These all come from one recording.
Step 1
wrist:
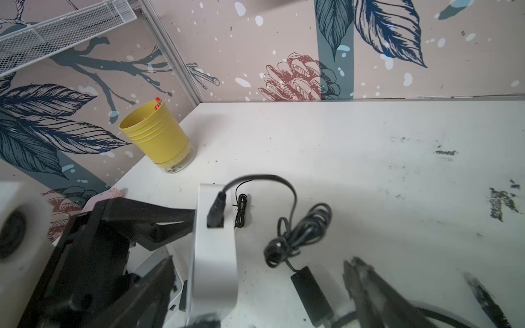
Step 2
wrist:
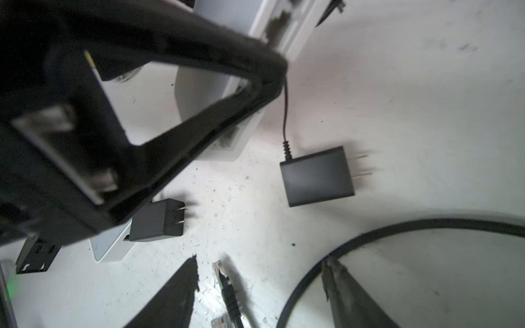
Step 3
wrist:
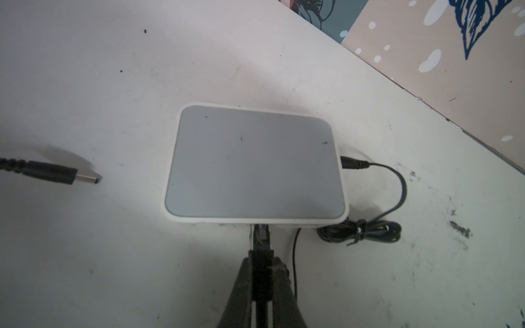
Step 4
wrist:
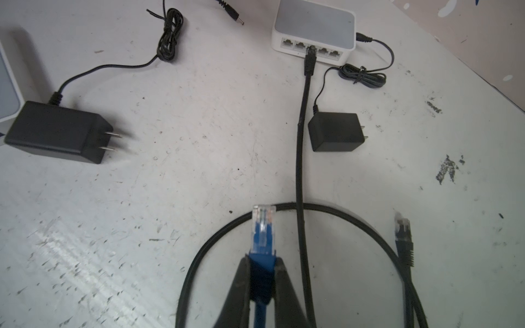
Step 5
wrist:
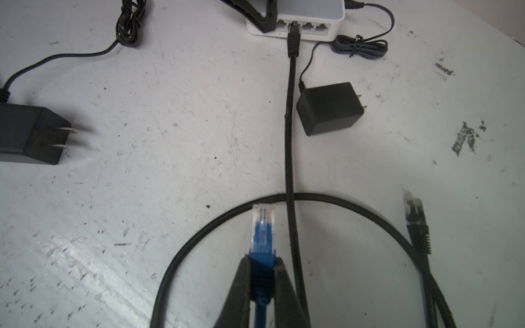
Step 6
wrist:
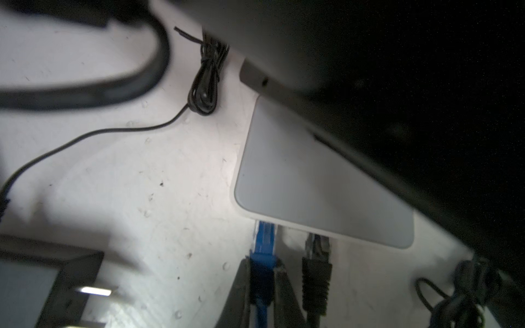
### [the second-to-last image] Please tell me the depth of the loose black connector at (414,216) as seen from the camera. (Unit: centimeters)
I'd say 16.3 cm.

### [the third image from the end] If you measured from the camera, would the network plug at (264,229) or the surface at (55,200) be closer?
The network plug at (264,229) is nearer the lens.

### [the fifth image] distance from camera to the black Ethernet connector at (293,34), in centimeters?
Its depth is about 19.3 cm.

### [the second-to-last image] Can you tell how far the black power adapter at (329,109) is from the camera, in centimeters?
Estimated at 16.2 cm.

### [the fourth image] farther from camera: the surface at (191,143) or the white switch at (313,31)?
Farther: the white switch at (313,31)

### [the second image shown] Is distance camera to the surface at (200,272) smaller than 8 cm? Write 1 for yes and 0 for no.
0

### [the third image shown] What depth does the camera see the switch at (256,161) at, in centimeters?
Somewhere near 11.0 cm.

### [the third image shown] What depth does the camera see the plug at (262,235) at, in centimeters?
I'd estimate 10.1 cm.

